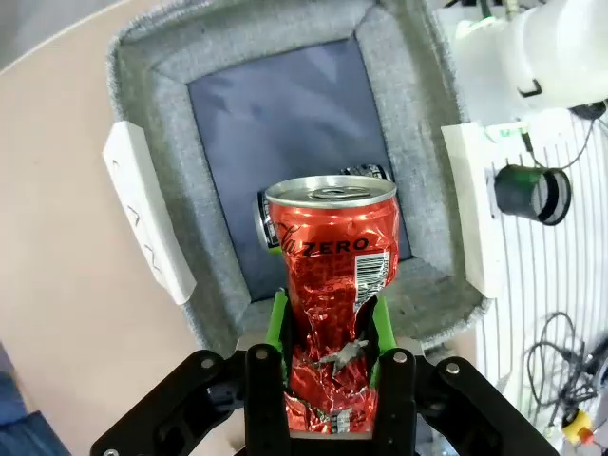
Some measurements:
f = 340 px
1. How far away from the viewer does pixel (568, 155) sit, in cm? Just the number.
40.2
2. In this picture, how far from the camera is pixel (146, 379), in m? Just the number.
0.315
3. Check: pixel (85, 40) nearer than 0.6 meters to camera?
yes
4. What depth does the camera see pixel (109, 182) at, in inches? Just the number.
11.2
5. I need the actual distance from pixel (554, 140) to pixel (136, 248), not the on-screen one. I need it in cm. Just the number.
55.2
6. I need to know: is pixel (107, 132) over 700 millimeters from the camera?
no
